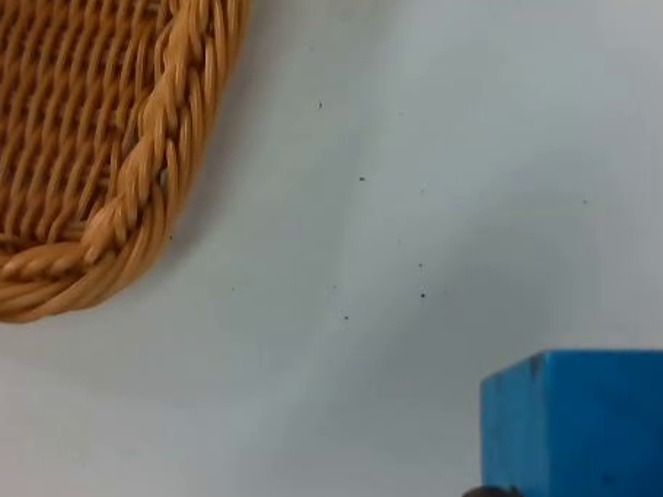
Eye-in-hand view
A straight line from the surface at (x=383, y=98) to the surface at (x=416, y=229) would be 5.3cm long.
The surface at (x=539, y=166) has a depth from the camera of 33.2cm.
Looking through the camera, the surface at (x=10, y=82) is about 31.2cm away.
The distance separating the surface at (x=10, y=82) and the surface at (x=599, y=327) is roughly 22.0cm.
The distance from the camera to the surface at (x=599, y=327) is 31.2cm.
